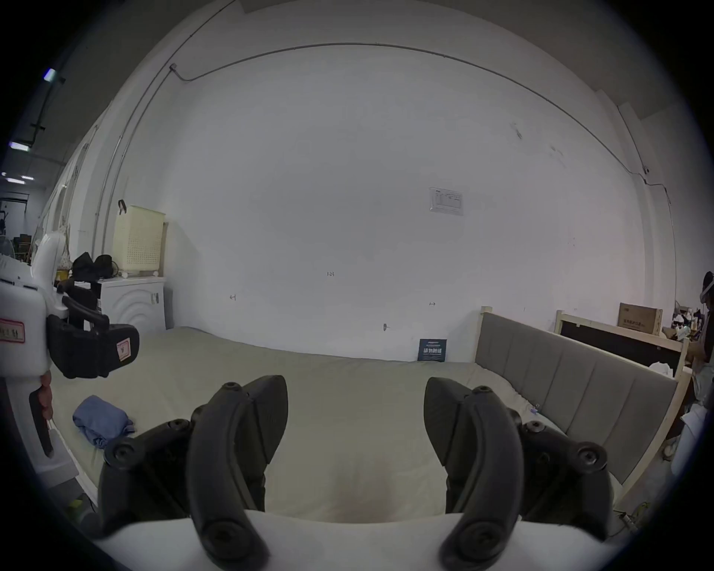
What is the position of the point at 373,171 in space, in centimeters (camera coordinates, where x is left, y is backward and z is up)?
(-9.6, -115.6, 69.4)

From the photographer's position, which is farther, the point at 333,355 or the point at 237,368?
the point at 333,355

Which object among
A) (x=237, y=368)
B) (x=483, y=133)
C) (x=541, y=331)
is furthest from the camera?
(x=483, y=133)

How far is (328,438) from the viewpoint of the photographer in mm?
487

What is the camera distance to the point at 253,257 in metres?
1.199

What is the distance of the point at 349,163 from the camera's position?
1.158 m

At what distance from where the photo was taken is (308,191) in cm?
117.3

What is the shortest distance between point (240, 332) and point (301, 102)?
1.697m

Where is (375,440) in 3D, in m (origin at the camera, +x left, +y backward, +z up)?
(-0.050, -0.494, -0.436)

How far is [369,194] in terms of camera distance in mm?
1164

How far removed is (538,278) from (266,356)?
72.50 inches

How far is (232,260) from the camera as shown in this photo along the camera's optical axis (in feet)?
3.951

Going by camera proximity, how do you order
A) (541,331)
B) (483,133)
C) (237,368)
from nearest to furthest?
(541,331)
(237,368)
(483,133)

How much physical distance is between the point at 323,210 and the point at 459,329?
1.087m

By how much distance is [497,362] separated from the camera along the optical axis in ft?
2.834

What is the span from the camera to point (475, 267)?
1167 mm

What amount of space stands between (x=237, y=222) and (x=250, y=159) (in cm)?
46.9

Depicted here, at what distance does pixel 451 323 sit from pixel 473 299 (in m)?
0.205

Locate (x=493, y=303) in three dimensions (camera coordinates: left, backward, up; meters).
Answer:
(-0.870, -1.172, -0.109)

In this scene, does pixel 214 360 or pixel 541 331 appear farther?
pixel 214 360

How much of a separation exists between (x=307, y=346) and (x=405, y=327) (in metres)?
0.588

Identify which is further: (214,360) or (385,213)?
(385,213)

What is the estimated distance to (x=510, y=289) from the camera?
116.6cm
